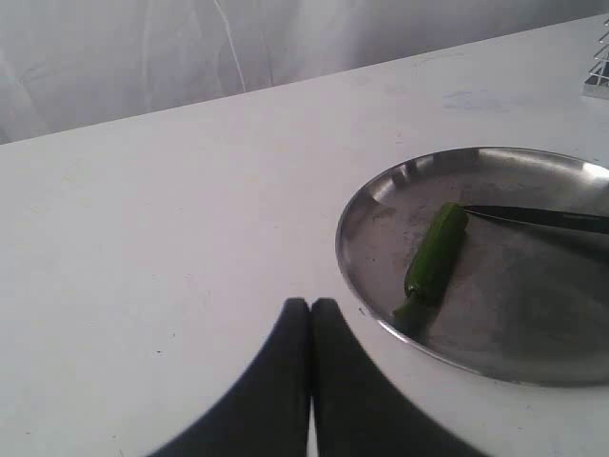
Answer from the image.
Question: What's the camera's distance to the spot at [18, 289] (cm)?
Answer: about 37.2 centimeters

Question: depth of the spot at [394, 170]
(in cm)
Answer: about 42.4 centimeters

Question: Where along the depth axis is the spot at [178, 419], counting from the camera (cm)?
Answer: about 26.2 centimeters

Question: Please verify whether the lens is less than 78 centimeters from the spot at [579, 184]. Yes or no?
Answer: yes

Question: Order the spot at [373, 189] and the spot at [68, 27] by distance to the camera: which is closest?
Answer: the spot at [373, 189]

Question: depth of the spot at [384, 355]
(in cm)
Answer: about 28.0 centimeters

